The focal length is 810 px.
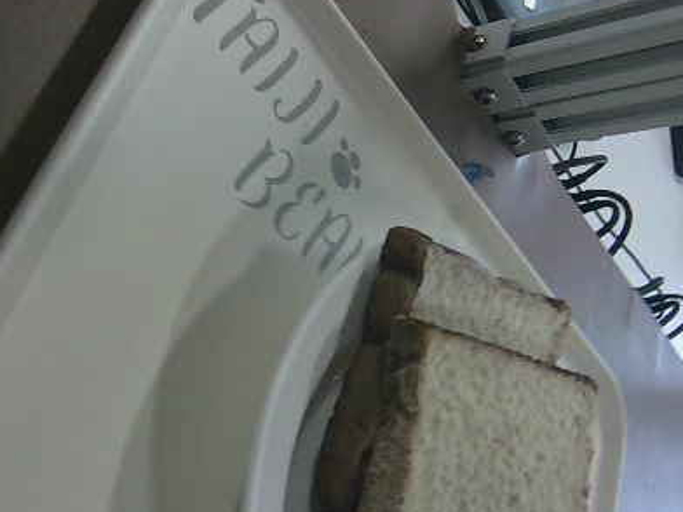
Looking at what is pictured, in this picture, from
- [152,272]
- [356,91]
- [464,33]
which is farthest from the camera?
[464,33]

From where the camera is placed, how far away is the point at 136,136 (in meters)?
0.237

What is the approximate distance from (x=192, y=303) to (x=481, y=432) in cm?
10.1

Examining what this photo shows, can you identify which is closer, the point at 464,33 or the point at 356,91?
the point at 356,91

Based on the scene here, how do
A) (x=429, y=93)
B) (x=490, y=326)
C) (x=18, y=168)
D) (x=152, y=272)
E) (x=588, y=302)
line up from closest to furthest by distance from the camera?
(x=18, y=168) → (x=152, y=272) → (x=490, y=326) → (x=429, y=93) → (x=588, y=302)

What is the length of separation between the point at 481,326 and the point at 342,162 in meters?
0.083

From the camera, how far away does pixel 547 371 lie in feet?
0.958

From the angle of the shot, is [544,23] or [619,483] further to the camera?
[619,483]

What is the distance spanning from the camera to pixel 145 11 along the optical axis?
0.750 ft

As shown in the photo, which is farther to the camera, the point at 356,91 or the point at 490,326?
the point at 356,91

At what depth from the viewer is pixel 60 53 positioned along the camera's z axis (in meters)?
0.217

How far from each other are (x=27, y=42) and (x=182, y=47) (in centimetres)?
5.7

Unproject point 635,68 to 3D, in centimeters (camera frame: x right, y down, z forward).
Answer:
(12.8, -8.2, 36.4)

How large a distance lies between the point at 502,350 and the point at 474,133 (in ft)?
0.508

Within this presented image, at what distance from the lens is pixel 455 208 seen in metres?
0.375

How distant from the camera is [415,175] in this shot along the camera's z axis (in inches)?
13.99

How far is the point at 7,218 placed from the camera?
0.202 metres

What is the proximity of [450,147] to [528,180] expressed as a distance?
8.0cm

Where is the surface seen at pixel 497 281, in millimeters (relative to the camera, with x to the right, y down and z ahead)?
(54, 9, 290)

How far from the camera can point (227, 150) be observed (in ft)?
0.875

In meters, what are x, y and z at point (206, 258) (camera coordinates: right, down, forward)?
(-0.043, 0.001, 0.257)

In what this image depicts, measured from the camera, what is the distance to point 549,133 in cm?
41.5

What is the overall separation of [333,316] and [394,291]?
22 millimetres
